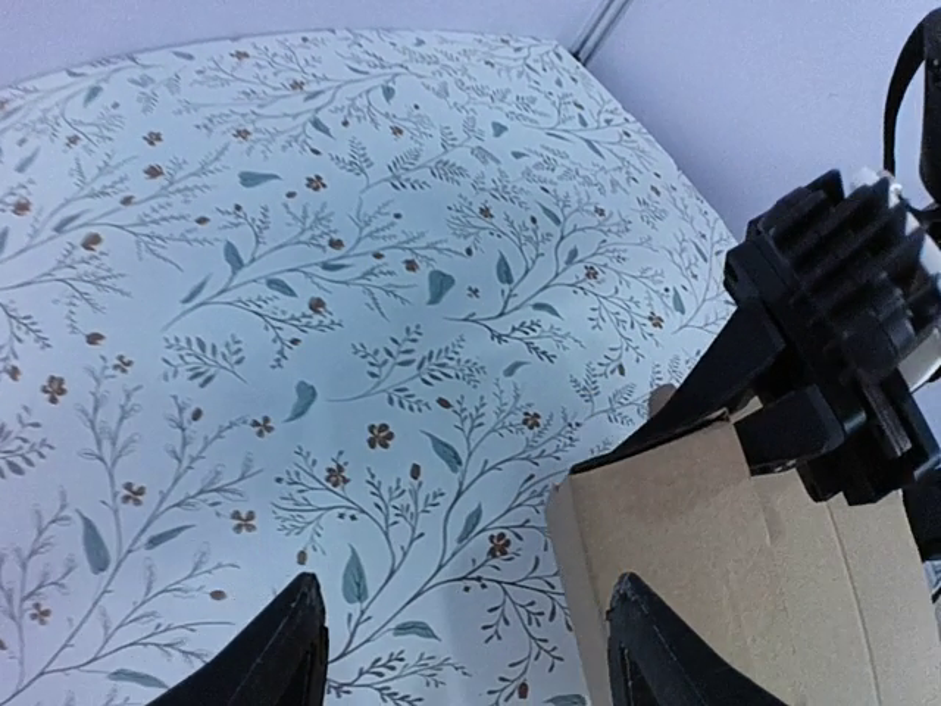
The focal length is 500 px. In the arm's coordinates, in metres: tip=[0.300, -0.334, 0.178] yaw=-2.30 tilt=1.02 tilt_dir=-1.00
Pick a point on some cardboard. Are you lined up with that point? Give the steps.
Cardboard: at (756, 572)
Where the gripper would land, going straight down: (335, 604)
Offset right in the image: about 0.073 m
Offset up in the image: about 0.001 m
Image right, in the arm's axes = (cos(yaw), sin(yaw)) = (cos(-2.30), sin(-2.30)) = (-0.666, -0.746)
Image up, in the arm's axes = (-sin(yaw), cos(yaw)) = (0.746, -0.666)
Move = offset right * image right + offset up * image up = 0.073 * (-0.666, -0.746) + 0.001 * (0.746, -0.666) = (-0.048, -0.055) m
Goal = tip + move = (0.300, -0.334) + (-0.048, -0.055) = (0.252, -0.389) m
Length of the move = sqrt((-0.048)^2 + (-0.055)^2) = 0.073 m
Lined up (within 0.02 m)? 0.073 >= 0.02, so no
